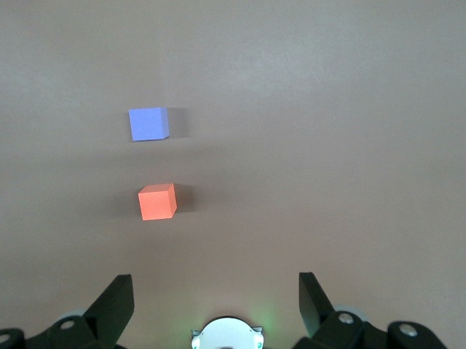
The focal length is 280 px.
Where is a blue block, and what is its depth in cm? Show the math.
Location: (149, 121)
Edge pixels: (148, 109), (150, 140)
Apparent span = sqrt((150 - 148)^2 + (140 - 109)^2) = 31 px
Actual span ≈ 6.0 cm
Depth = focal length * actual span / apparent span = 280 * 6.0 / 31 = 54.2 cm
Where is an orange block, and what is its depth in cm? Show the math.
Location: (157, 200)
Edge pixels: (156, 185), (159, 219)
Apparent span = sqrt((159 - 156)^2 + (219 - 185)^2) = 34 px
Actual span ≈ 7.5 cm
Depth = focal length * actual span / apparent span = 280 * 7.5 / 34 = 61.8 cm
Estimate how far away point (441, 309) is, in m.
0.737
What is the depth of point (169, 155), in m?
0.623
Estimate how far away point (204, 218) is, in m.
0.662
